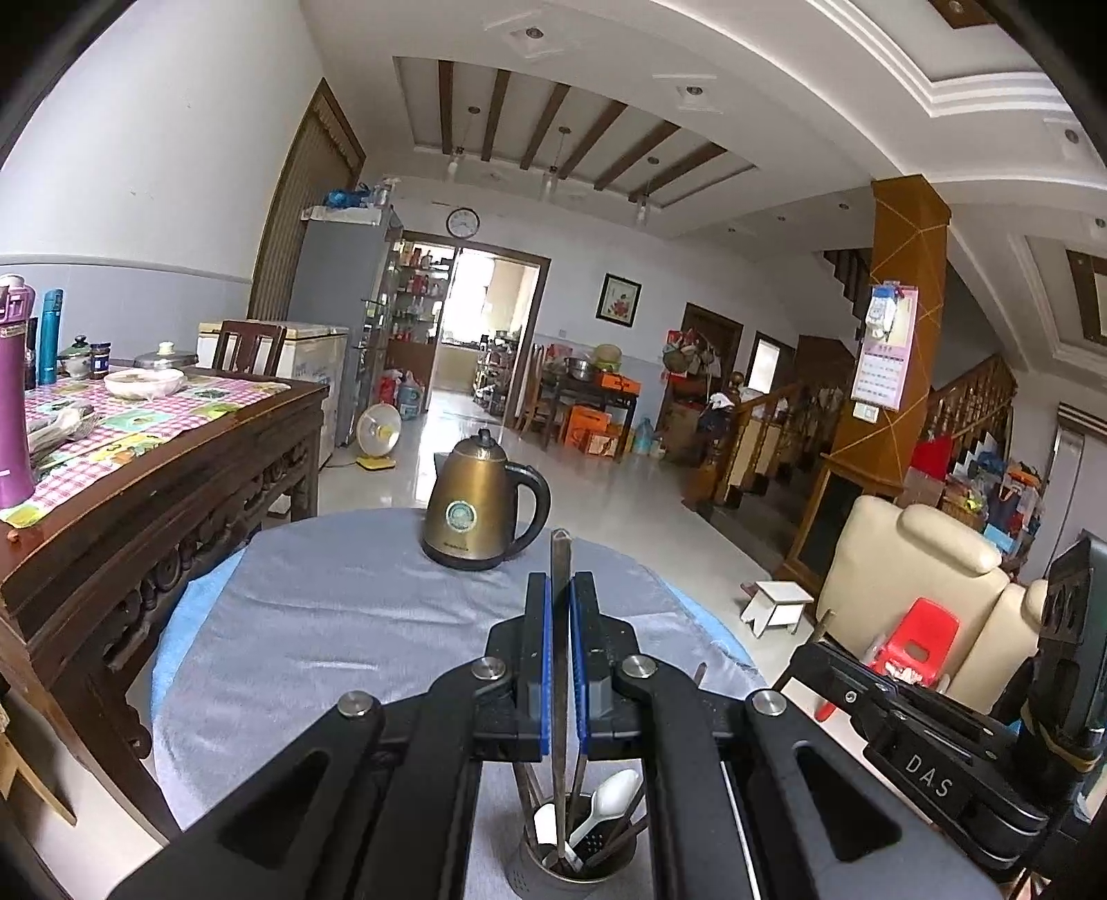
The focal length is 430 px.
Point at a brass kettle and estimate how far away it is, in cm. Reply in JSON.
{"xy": [478, 509], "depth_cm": 68.9}
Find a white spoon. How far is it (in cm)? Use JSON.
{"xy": [613, 795], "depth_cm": 24.0}
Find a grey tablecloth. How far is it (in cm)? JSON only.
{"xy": [333, 624], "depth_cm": 48.2}
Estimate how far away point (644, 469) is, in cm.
443.9
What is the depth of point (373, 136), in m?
2.655
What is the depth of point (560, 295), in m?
4.625
